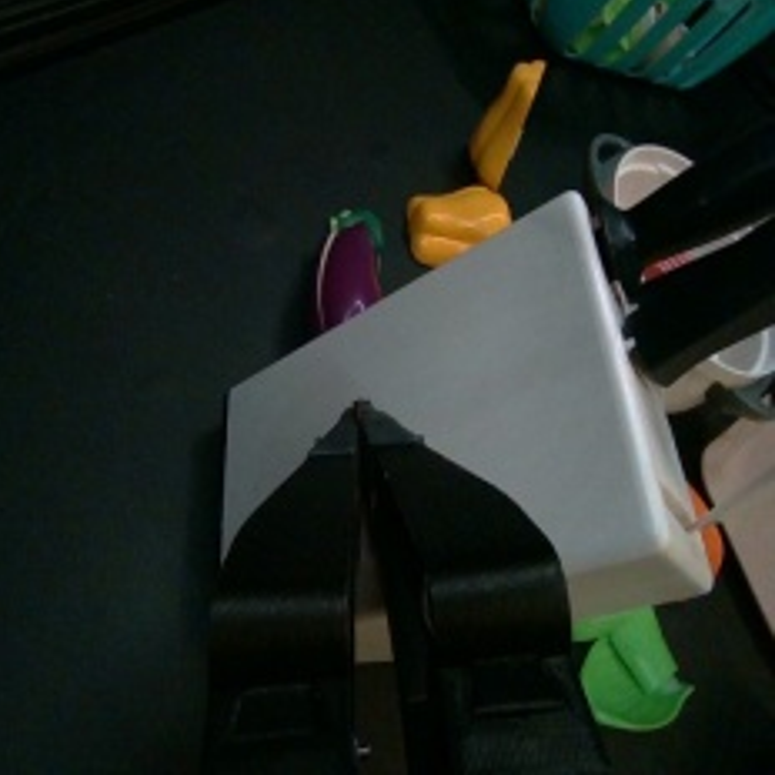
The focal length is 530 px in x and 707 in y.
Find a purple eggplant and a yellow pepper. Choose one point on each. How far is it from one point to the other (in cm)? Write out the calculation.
Purple eggplant: pixel (349, 265), depth ≈ 23.7 cm
Yellow pepper: pixel (455, 228), depth ≈ 28.8 cm
Offset in the image plane ≈ 6.3 cm
Depth offset = 28.8 - 23.7 = 5.1 cm
Distance = √(offset in the image plane² + depth offset²) = √(6.3² + 5.1²) = 8.1 cm
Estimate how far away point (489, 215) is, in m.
0.294
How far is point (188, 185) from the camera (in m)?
0.264
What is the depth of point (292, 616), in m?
0.070
